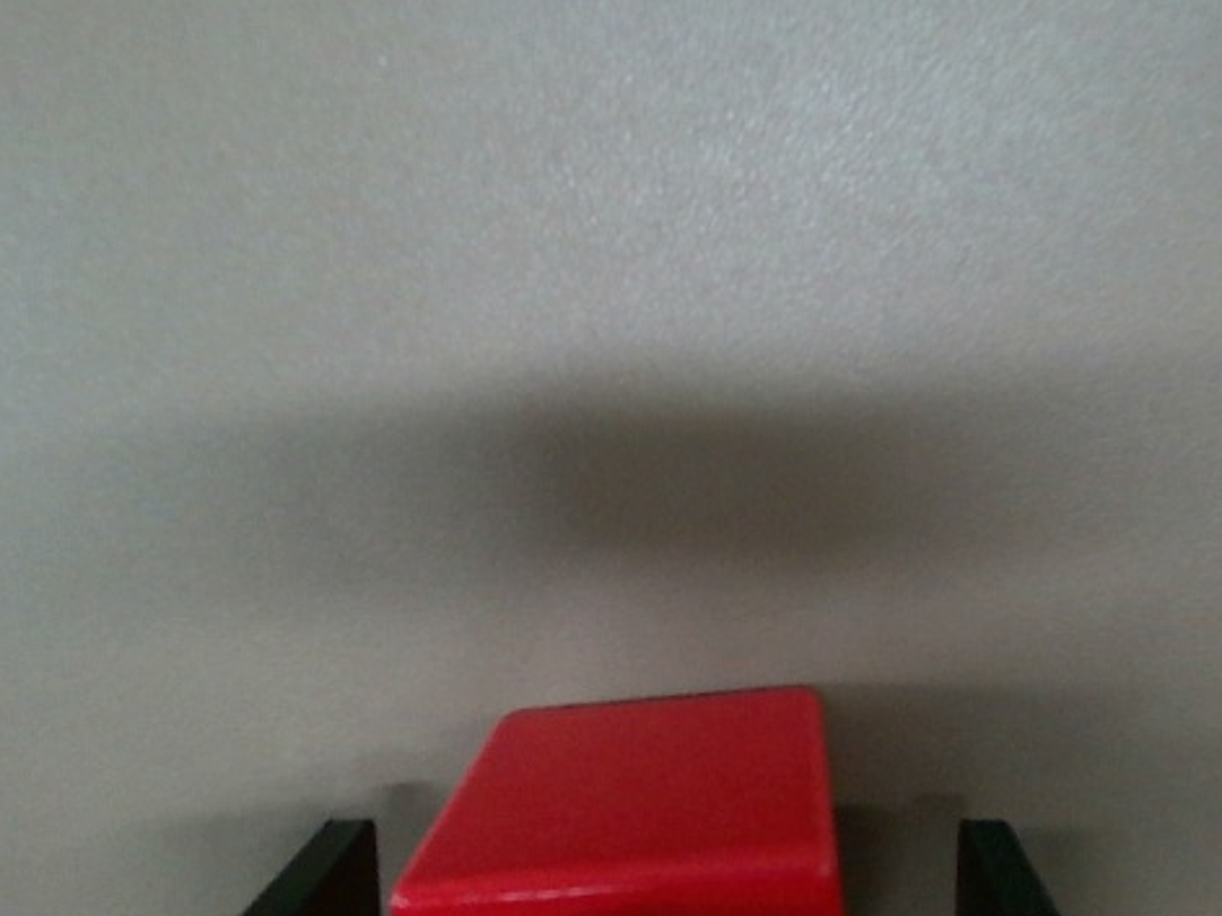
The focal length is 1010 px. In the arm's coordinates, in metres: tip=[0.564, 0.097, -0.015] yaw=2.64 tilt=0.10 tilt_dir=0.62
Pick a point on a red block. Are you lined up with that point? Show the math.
Red block: pixel (616, 906)
Where the gripper would land: (668, 845)
Offset right in the picture ~ 0.000 m
Offset up in the picture ~ 0.025 m (measured parallel to the ground, though from here the point appears below the landing spot)
Picture right, in the arm's axes = (cos(yaw), sin(yaw)) = (cos(2.64), sin(2.64)) = (-0.877, 0.481)
Picture up, in the arm's axes = (-sin(yaw), cos(yaw)) = (-0.481, -0.877)
Move = offset right * picture right + offset up * picture up = 0.000 * (-0.877, 0.481) + 0.025 * (-0.481, -0.877) = (-0.012, -0.022) m
New position = tip + move = (0.564, 0.097) + (-0.012, -0.022) = (0.552, 0.075) m
Distance to move = sqrt((-0.012)**2 + (-0.022)**2) = 0.025 m
Lined up (within 0.02 m)? 0.025 >= 0.02, so no
